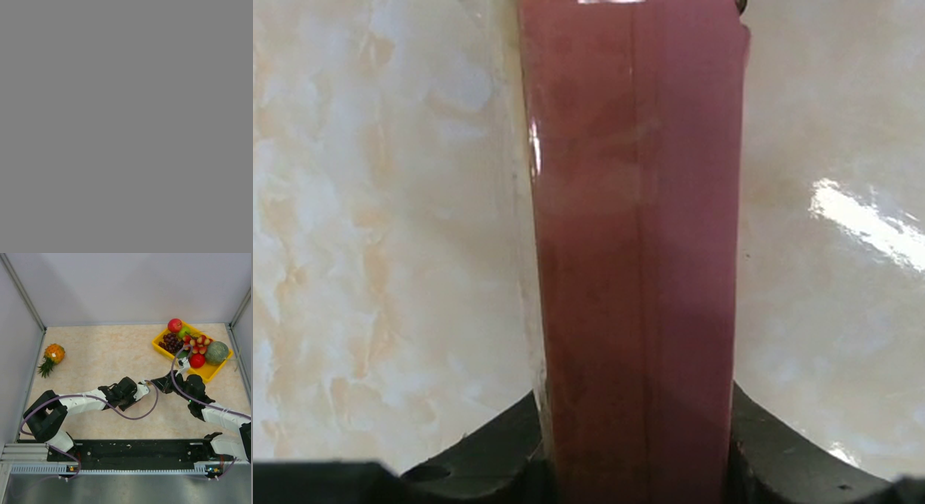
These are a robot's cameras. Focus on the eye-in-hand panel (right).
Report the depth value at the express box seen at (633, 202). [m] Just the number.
0.07
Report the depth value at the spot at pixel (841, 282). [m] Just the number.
0.15
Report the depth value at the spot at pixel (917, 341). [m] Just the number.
0.14
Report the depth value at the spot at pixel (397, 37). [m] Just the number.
0.16
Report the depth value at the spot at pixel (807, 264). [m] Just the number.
0.15
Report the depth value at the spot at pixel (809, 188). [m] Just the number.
0.14
